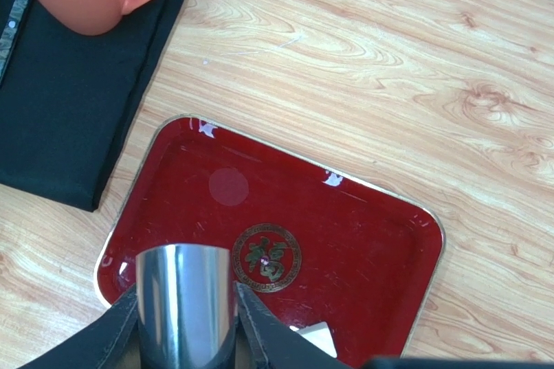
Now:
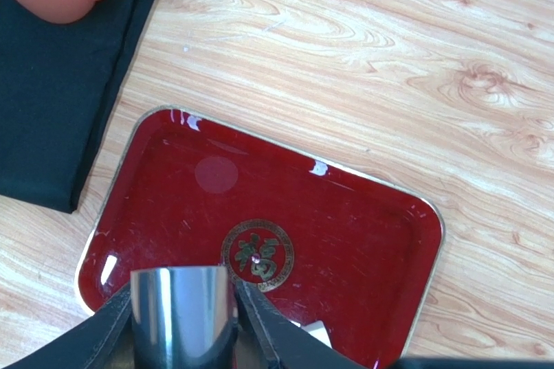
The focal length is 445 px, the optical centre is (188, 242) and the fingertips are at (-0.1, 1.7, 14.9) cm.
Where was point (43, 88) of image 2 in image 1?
[71, 94]
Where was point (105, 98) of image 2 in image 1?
[128, 105]
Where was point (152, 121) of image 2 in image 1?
[172, 128]
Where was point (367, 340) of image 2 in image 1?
[368, 341]
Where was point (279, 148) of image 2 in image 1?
[290, 156]
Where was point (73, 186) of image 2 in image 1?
[96, 186]
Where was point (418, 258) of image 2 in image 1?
[420, 265]
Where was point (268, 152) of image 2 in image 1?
[280, 160]
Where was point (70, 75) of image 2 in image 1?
[97, 83]
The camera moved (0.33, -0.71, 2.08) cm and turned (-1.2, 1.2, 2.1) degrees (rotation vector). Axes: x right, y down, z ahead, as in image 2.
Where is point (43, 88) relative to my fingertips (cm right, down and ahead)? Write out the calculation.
Match in image 1: (71, 94)
Lens distortion: small
With the camera's turn undone = (71, 94) rotated by (1.2, -1.2, -2.1) degrees = (55, 87)
Shift in x = 55 − 43 = 12 px
Pixels from centre = 55 − 188 = -133 px
Depth = (focal length × move right − pixels from centre × move ahead) / shift = (445 × 0.33 − (-133) × 2.08) / 12 = (146.85 − (-276.64)) / 12 = 423.49 / 12 = 35.3 cm
Right of the camera = (x − centre x) × depth / focal length = (43 − 188) × 35.3 / 445 = -11.5 cm
Down from the camera = (y − centre y) × depth / focal length = (88 − 242) × 35.3 / 445 = -12.2 cm
From the fingertips = (right, down, depth) − fingertips = (-11.5, -12.2, 35.3) − (-0.1, 1.7, 14.9) = (-11.4, -13.9, 20.4) cm
Between the fingers? no
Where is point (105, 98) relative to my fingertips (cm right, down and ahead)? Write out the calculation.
Match in image 1: (128, 105)
Lens distortion: small
With the camera's turn undone = (128, 105) rotated by (1.2, -1.2, -2.1) degrees = (113, 97)
Shift in x = 113 − 105 = 8 px, too small to triangulate
Depth ≈ 34.7 cm
Right of the camera = (x − centre x) × depth / focal length = (105 − 188) × 34.7 / 445 = -6.5 cm
Down from the camera = (y − centre y) × depth / focal length = (98 − 242) × 34.7 / 445 = -11.2 cm
From the fingertips = (right, down, depth) − fingertips = (-6.5, -11.2, 34.7) − (-0.1, 1.7, 14.9) = (-6.4, -12.9, 19.8) cm
Between the fingers? no
